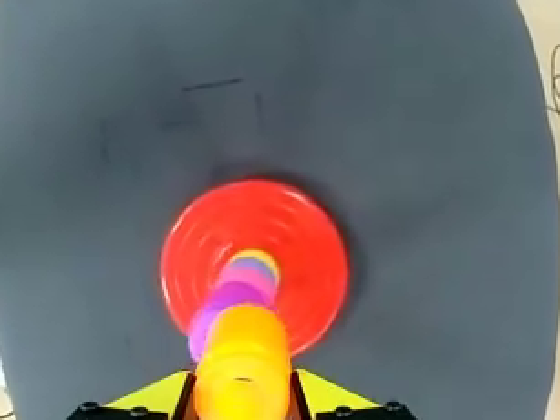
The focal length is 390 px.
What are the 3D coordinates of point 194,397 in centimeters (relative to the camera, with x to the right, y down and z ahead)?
(-2.5, 5.6, 10.3)

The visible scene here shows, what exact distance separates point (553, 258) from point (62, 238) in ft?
1.755

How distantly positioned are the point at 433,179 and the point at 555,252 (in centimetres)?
17.6

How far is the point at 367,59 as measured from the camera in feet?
1.168

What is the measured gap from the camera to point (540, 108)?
351mm

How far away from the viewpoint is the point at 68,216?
36.0 centimetres

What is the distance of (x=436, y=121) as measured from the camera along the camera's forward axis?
13.95 inches

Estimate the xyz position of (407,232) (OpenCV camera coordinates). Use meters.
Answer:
(0.122, 0.021, 0.355)

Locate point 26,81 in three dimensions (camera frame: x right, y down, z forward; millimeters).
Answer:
(-291, -157, 361)

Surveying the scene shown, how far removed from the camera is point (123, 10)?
0.360m

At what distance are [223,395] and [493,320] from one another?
35.5 centimetres

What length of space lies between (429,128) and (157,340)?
34.2cm

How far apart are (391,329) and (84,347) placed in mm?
322

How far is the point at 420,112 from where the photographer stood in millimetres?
355

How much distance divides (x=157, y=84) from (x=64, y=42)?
138 mm

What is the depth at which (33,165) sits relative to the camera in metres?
0.361

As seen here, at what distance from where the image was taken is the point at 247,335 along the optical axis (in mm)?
111

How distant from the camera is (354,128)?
0.356 meters
